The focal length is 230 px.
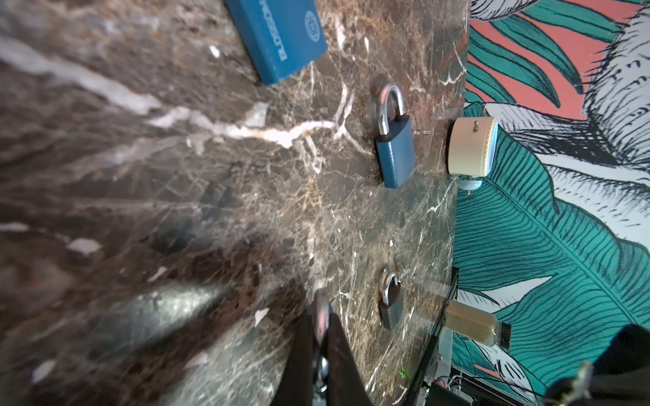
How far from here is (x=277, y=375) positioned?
118 millimetres

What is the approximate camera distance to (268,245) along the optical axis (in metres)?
0.105

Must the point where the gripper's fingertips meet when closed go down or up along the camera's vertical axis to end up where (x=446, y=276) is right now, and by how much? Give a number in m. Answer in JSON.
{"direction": "down", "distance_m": 0.097}

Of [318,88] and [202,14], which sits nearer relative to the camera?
[202,14]

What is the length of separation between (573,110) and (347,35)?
486 mm

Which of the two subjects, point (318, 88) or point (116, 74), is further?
point (318, 88)

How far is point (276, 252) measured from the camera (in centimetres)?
10.9

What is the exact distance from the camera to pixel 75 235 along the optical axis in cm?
5.8

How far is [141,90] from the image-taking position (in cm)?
6.5

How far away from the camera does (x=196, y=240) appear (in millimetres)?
81

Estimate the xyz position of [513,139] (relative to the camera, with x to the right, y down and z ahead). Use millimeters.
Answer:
(378, -102, 442)

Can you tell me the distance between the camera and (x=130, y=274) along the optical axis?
2.65 inches

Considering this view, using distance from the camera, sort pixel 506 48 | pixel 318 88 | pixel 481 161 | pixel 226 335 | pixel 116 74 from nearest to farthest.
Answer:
pixel 116 74 → pixel 226 335 → pixel 318 88 → pixel 481 161 → pixel 506 48

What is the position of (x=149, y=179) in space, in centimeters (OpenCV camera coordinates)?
(-5.1, -0.4, 6.9)

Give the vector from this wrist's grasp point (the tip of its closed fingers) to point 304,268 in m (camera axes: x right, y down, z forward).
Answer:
(-0.007, -0.013, 0.032)

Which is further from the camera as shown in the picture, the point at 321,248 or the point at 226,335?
the point at 321,248

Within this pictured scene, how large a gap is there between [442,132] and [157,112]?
0.342m

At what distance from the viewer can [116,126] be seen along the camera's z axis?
62 mm

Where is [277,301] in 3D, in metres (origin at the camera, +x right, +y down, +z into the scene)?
(-0.020, 0.049, 0.113)

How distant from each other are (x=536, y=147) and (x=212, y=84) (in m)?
0.562

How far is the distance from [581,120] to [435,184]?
0.986 feet

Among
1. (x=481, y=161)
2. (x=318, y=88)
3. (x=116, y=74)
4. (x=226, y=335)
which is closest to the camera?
(x=116, y=74)

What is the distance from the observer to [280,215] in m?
0.109

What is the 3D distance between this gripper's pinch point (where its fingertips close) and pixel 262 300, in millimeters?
28

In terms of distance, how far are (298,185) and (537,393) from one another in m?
0.771

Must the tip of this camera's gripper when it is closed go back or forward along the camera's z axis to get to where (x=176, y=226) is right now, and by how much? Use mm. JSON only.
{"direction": "back", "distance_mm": 19}

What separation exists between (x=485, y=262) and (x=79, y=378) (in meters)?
0.645
